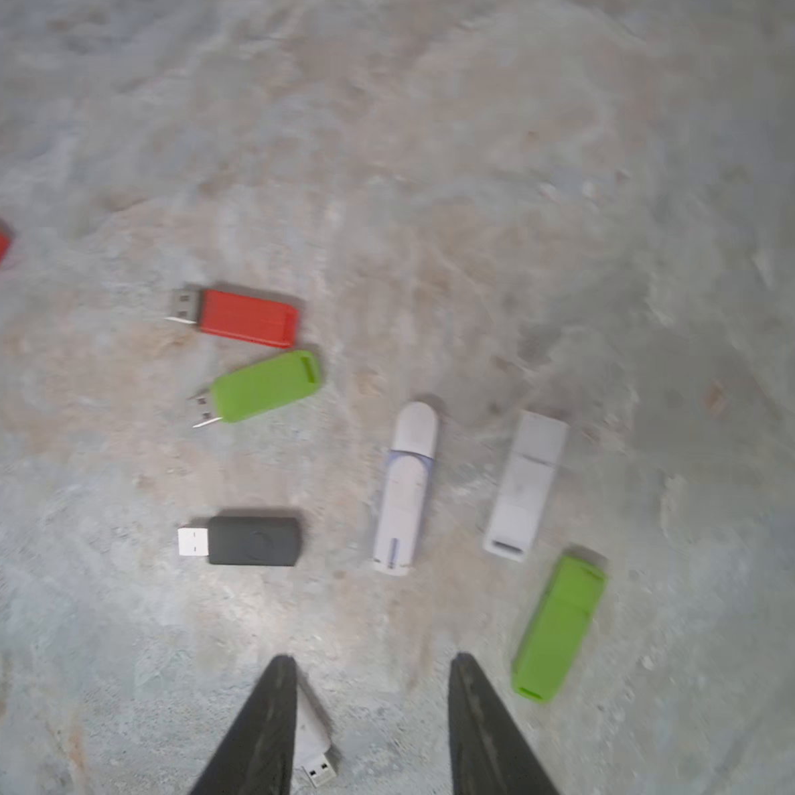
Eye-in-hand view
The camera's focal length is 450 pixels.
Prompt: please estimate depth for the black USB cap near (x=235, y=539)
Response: 0.196 metres.

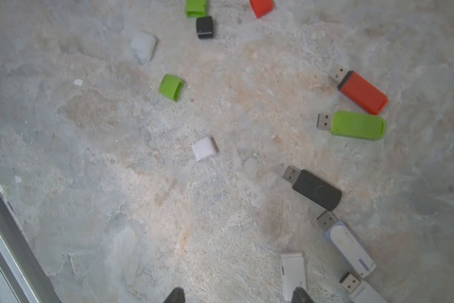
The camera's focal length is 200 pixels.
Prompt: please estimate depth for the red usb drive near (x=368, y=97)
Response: 0.178 metres.

